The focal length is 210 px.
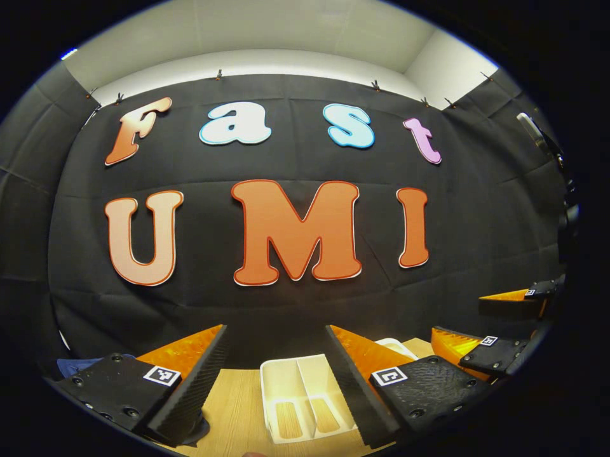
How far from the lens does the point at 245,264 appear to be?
51.3 centimetres

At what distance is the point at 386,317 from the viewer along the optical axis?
0.60 metres

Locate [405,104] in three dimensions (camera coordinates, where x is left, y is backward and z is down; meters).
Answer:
(-0.470, -0.659, -0.618)

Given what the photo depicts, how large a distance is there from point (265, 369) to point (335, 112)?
91.1cm

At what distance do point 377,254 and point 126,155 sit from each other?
2.917 feet

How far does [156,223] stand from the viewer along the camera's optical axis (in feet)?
1.51

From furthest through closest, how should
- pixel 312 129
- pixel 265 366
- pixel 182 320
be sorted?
pixel 312 129 > pixel 182 320 > pixel 265 366

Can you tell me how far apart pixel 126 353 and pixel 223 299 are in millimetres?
548

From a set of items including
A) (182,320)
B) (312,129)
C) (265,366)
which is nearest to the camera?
(265,366)

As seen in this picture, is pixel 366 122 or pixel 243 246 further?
pixel 366 122

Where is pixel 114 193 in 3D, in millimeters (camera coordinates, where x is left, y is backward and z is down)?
(589, -418, -138)

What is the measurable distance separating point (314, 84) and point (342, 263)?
791mm

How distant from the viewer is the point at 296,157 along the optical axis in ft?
1.91

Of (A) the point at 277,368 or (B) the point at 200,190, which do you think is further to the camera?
(B) the point at 200,190

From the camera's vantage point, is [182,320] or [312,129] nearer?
[182,320]

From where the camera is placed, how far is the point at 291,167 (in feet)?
1.90

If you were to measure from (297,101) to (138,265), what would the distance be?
2.682ft

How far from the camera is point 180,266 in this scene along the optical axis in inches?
18.66

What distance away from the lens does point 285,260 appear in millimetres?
538

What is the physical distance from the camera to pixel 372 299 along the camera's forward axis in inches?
23.72

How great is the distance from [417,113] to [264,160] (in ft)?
2.34

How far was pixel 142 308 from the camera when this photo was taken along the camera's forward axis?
0.43 meters

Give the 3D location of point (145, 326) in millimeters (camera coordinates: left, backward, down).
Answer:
(506, -433, 366)
